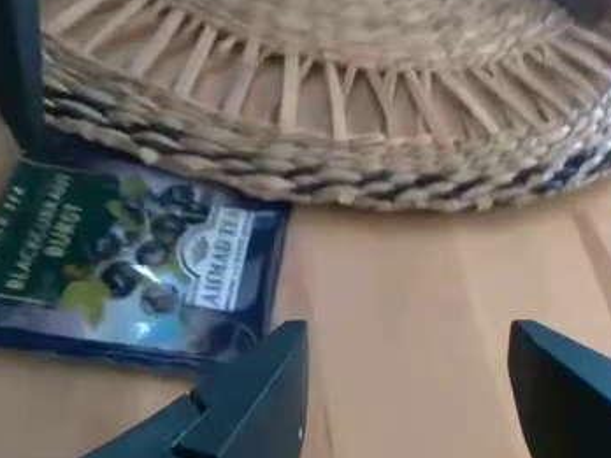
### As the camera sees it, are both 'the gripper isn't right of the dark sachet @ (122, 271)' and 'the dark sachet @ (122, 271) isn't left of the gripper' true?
no

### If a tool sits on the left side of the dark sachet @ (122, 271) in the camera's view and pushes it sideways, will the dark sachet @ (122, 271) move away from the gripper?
no

